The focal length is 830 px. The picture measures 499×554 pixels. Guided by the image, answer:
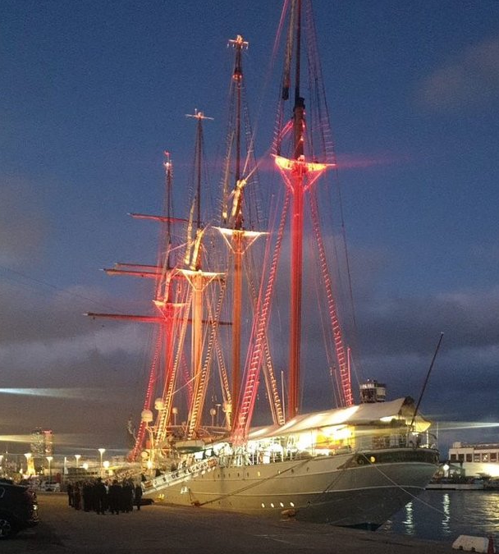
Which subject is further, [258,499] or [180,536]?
[258,499]

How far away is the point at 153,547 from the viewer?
78.6ft

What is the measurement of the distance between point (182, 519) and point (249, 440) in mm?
15563

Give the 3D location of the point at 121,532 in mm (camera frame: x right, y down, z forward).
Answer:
(-4555, 9053, 29353)

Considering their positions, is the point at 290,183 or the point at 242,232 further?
the point at 242,232

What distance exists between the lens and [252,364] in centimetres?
5162

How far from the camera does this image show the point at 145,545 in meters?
24.6

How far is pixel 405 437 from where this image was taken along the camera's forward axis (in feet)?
134

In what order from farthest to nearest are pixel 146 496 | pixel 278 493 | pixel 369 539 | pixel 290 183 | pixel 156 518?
pixel 146 496 > pixel 290 183 > pixel 278 493 > pixel 156 518 > pixel 369 539

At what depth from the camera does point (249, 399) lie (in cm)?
5246

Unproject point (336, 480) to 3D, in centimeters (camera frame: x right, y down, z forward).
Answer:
(419, 977, 3970)

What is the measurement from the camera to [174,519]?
118 feet

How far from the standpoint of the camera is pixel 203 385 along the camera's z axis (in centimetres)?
7387

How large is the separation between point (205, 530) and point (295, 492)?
42.9 feet

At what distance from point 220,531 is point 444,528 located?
44.3 metres

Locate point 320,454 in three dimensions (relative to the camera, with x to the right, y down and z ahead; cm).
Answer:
(360, 899, 4198)

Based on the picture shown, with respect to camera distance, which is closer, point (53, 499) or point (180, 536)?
point (180, 536)

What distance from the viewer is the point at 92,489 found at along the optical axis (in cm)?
4384

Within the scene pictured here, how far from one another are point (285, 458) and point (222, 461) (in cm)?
981

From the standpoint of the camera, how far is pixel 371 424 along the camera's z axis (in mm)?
41043

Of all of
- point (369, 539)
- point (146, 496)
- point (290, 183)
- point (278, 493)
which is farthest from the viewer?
point (146, 496)

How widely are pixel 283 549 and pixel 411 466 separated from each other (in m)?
18.1

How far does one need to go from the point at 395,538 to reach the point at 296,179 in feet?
100
